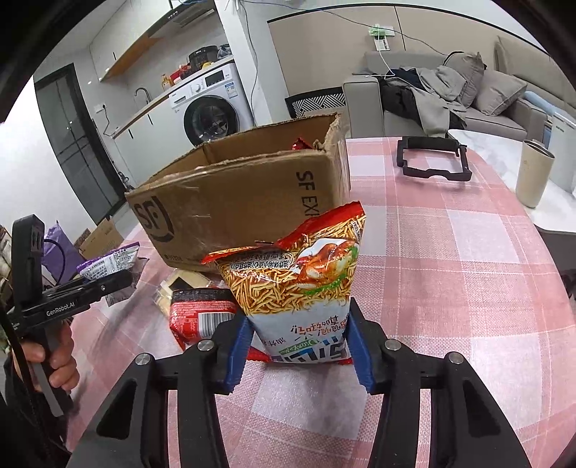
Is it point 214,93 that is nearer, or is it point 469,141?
point 469,141

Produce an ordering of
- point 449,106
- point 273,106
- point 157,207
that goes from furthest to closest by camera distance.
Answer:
1. point 273,106
2. point 449,106
3. point 157,207

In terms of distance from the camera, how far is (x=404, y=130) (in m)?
1.121

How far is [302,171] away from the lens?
122 mm

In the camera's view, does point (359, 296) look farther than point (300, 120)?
No

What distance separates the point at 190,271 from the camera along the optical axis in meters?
0.244

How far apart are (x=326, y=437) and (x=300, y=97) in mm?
2176

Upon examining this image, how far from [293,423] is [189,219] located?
18.7 centimetres

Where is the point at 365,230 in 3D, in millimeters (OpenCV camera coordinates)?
(77, -23, 243)

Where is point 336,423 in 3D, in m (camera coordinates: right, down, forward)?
(0.026, 0.122, 0.118)

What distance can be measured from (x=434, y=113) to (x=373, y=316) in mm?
1309

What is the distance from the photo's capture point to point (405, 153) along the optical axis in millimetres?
357

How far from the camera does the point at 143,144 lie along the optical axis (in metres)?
1.825

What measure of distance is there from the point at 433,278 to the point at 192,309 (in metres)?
0.219

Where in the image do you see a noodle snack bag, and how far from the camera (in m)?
(299,284), 0.095 m

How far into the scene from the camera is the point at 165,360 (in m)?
0.069

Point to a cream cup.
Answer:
(533, 176)

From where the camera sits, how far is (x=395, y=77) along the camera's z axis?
102.5 cm

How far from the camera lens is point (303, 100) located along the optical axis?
1692 mm
